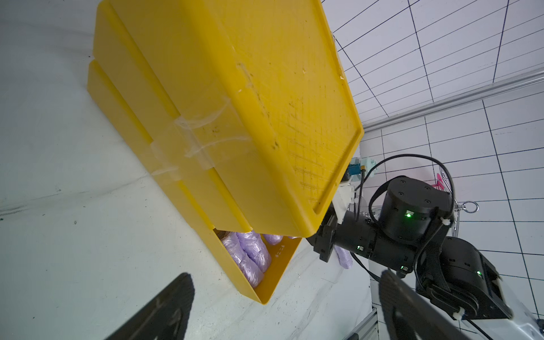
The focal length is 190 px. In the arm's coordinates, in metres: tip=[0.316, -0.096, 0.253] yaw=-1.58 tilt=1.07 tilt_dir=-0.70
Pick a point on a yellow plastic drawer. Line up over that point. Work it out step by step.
Yellow plastic drawer: at (257, 122)
Spot straight below the gripper: (141, 248)
Offset right in the picture ≈ -0.009 m (measured parallel to the ground, though from here the point appears right of the landing spot)
Offset up in the picture ≈ 0.081 m
Picture right, in the arm's axes = (cos(yaw), sin(yaw)) = (cos(-1.58), sin(-1.58)) = (-0.009, -1.000)
Picture up, in the arm's axes = (-sin(yaw), cos(yaw)) = (1.000, -0.009)
Move = offset right * picture right + offset up * picture up = -0.009 * (-0.009, -1.000) + 0.081 * (1.000, -0.009) = (0.081, 0.008) m
Goal = tip + move = (0.316, -0.096) + (0.081, 0.008) = (0.397, -0.088) m
Distance to move = sqrt(0.081^2 + 0.008^2) = 0.081 m
Lined up to begin with (within 0.02 m)? 0.081 >= 0.02, so no
